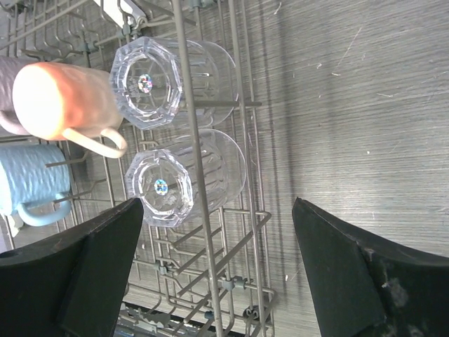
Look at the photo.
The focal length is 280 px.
finger-to-blue mug near (30, 184) gap = 35.5 cm
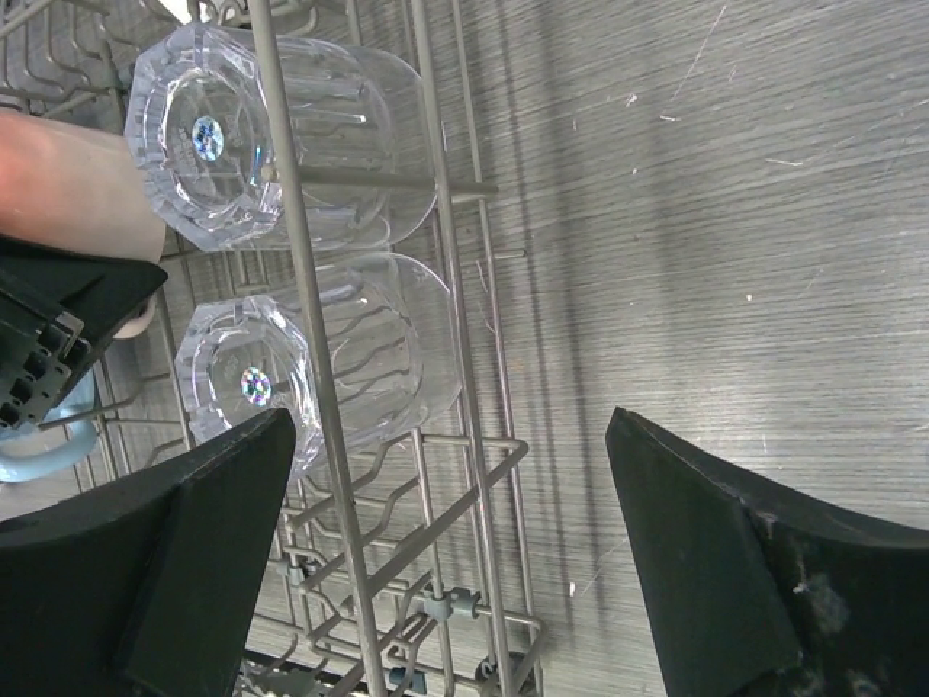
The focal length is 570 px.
finger-to-rack near (369, 598) gap = 4.8 cm
